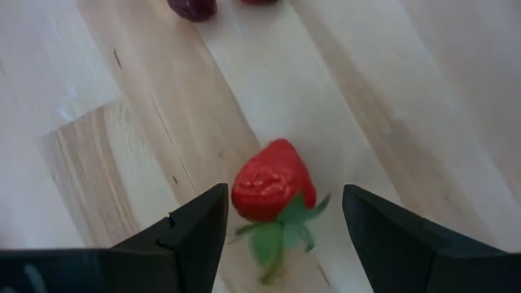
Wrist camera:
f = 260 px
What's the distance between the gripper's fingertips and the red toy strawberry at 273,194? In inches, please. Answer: 0.4
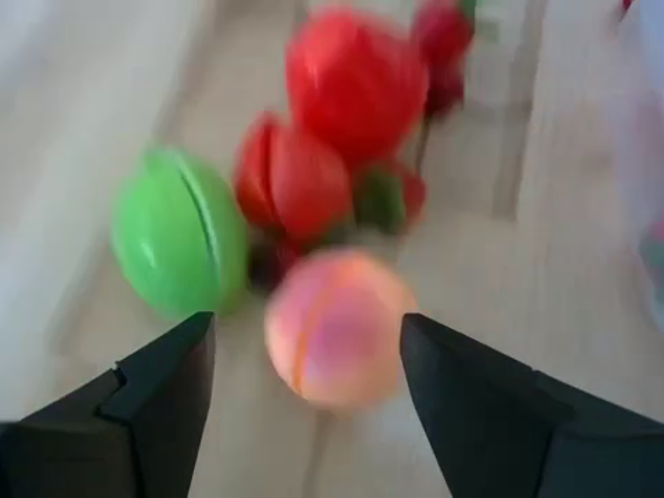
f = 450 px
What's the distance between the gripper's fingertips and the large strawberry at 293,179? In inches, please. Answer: 3.0
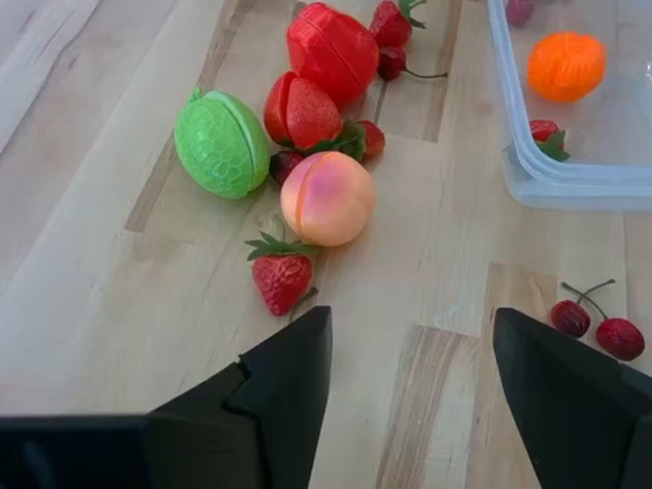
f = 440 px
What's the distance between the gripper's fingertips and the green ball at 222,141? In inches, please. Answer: 7.2
